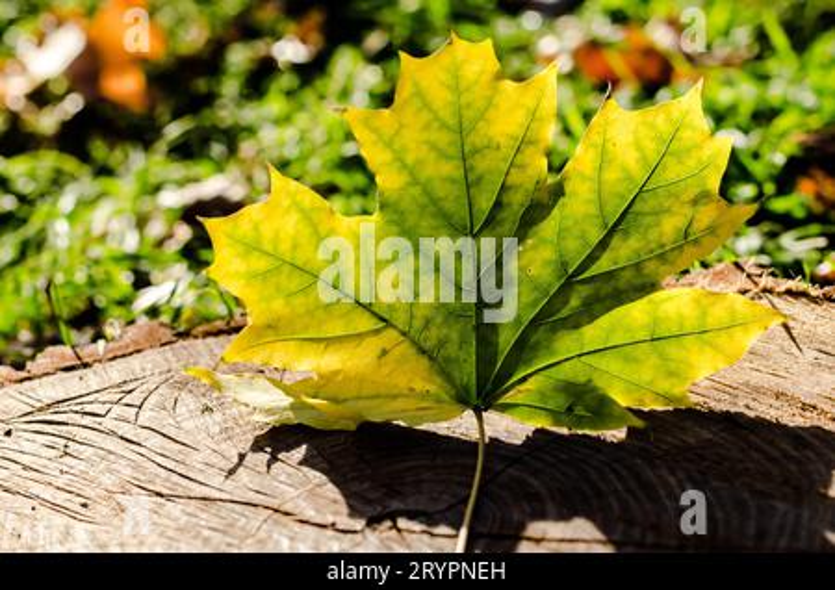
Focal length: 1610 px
Measured across, the maple leaf at [555, 264] comes to 14.8 cm.
The depth of the leaf stem is 39.4 cm.
Edge to edge, the leaf stem spans 0.2 cm.
